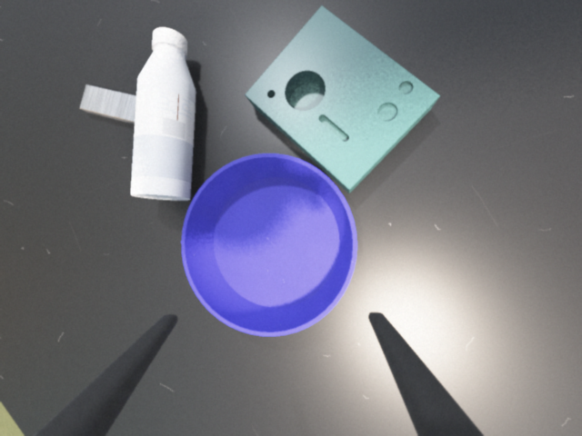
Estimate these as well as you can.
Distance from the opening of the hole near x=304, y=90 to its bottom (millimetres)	20 mm
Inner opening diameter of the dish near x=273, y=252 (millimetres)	142 mm
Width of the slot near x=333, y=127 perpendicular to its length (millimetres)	6 mm
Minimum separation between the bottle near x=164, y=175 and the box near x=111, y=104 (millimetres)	17 mm
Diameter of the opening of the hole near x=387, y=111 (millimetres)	15 mm
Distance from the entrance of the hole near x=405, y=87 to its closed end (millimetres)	4 mm
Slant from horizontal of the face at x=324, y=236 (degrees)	0 deg
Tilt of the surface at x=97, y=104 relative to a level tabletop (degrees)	0 deg
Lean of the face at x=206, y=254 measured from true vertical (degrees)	28 deg
